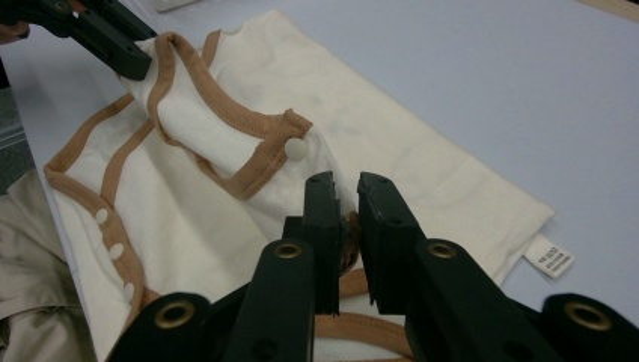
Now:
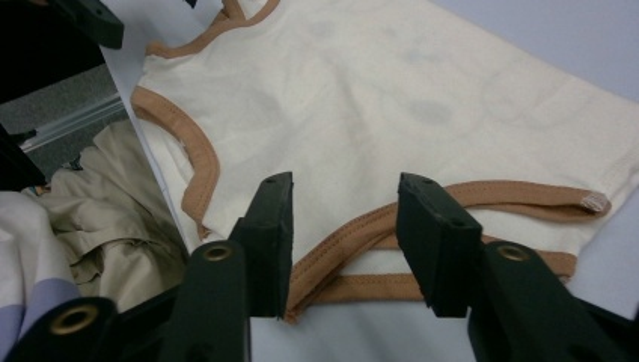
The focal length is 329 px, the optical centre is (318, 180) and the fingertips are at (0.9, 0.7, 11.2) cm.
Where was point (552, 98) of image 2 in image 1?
[451, 178]
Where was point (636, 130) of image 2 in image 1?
[514, 213]
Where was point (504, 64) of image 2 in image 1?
[413, 140]
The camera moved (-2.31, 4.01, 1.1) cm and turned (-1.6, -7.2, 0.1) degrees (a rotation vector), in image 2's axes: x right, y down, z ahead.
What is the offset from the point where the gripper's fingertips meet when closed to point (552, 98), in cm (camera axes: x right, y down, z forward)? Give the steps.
Same point in image 1: (451, 178)
Lens distortion: small
With the camera's turn undone = (451, 178) rotated by (1.6, 7.2, -0.1) degrees = (502, 168)
Disparity in y = 168 − 98 = 70 px
Pixels from centre = 168 − 180 = -12 px
Depth = (focal length × move down − pixels from centre × move ahead) ÷ disparity = (329 × 4.01 − (-12) × 1.1) ÷ 70 = (1319.29 − (-13.2)) ÷ 70 = 1332.49 ÷ 70 = 19.0 cm
Right of the camera = (x − centre x) × depth ÷ focal length = (552 − 318) × 19.0 ÷ 329 = 13.5 cm
Down from the camera = (y − centre y) × depth ÷ focal length = (98 − 180) × 19.0 ÷ 329 = -4.7 cm
From the fingertips = (right, down, depth) − fingertips = (13.5, -4.7, 19.0) − (0.9, 0.7, 11.2) = (12.6, -5.4, 7.8) cm
Would the fingertips close on that exact spot? no
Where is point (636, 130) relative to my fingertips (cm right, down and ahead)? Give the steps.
Same point in image 1: (514, 213)
Lens distortion: small
With the camera's turn undone = (514, 213) rotated by (1.6, 7.2, -0.1) degrees = (574, 206)
Disparity in y = 206 − 130 = 76 px
Pixels from centre = 206 − 180 = 26 px
Depth = (focal length × move down − pixels from centre × move ahead) ÷ disparity = (329 × 4.01 − 26 × 1.1) ÷ 76 = (1319.29 − 28.6) ÷ 76 = 1290.69 ÷ 76 = 17.0 cm
Right of the camera ≈ 16.6 cm
Down from the camera ≈ -2.6 cm
From the fingertips = (right, down, depth) − fingertips = (16.6, -2.6, 17.0) − (0.9, 0.7, 11.2) = (15.7, -3.3, 5.8) cm
Would the fingertips close on that exact spot? no
